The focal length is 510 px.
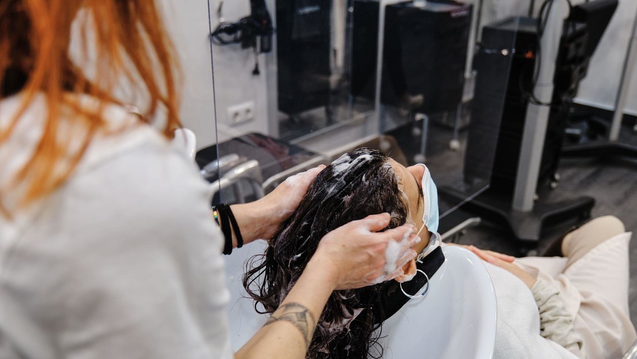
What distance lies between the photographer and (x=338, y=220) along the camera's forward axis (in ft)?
3.21

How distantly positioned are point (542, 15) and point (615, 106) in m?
1.58

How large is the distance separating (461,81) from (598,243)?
1103mm

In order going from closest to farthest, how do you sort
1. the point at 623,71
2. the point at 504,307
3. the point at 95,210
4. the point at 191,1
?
the point at 95,210 → the point at 504,307 → the point at 191,1 → the point at 623,71

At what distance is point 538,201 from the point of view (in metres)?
2.68

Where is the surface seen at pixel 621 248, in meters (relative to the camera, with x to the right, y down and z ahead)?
(0.93, 0.21, 1.56)

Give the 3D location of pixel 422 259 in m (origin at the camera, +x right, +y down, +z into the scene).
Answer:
(0.23, 0.17, 1.11)

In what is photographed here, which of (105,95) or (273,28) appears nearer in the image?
(105,95)

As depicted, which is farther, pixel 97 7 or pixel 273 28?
pixel 273 28

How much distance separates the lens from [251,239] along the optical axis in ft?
3.45

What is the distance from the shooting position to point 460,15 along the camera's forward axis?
228cm

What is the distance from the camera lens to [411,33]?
240cm

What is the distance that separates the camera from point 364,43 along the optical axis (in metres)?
2.51

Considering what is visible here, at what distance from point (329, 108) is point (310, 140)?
26cm

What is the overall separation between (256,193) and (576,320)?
1.05m

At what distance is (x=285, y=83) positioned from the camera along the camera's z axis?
2.21m

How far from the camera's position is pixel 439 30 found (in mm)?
2322

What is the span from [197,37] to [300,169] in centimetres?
64

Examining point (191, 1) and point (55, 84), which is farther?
point (191, 1)

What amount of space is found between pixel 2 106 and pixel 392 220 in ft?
2.27

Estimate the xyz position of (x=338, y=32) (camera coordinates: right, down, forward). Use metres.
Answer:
(0.09, -0.68, 2.36)

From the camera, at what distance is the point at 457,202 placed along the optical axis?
2377mm

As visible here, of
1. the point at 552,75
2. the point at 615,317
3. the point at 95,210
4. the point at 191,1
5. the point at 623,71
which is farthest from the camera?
the point at 623,71
